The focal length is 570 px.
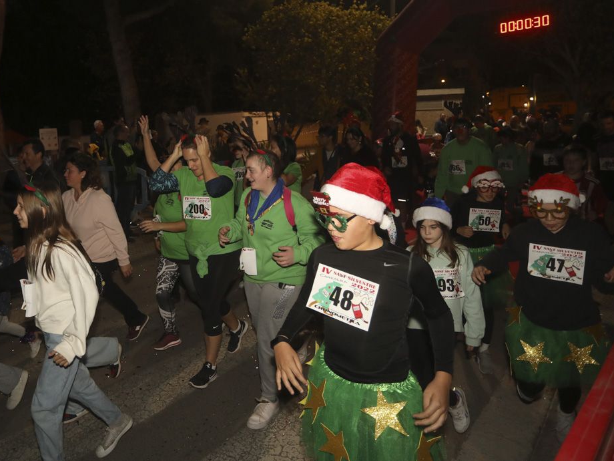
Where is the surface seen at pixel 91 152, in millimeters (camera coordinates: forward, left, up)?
(12140, 4610, 1660)

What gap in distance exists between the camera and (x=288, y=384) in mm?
2824

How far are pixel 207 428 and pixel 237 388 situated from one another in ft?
2.19

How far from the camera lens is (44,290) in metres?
3.55

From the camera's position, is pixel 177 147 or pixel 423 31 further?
pixel 423 31

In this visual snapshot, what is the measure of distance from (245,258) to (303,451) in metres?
1.47

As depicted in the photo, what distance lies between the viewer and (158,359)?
576 cm

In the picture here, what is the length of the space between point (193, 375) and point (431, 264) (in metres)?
2.50

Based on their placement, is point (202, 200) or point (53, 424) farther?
point (202, 200)

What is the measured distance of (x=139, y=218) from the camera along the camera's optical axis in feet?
42.0

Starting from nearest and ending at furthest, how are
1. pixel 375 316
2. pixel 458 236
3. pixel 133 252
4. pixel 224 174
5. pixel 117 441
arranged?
pixel 375 316 → pixel 117 441 → pixel 224 174 → pixel 458 236 → pixel 133 252

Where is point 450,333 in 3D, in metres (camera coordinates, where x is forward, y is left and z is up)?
(2.73, -0.69, -0.49)

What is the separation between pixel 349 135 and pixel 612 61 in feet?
86.6

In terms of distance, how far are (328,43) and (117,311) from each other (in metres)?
18.3

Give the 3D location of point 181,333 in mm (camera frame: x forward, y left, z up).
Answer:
(6409, 1417, -1154)

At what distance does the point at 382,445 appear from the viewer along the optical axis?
270cm

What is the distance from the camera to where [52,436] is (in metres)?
3.63

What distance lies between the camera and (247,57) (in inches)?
1322

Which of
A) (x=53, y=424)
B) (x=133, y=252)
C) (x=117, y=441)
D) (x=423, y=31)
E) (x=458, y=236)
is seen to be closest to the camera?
(x=53, y=424)

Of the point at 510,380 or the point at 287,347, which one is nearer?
the point at 287,347

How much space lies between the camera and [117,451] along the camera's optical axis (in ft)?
13.9

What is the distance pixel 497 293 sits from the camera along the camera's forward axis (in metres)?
5.77

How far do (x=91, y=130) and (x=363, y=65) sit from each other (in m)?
14.3
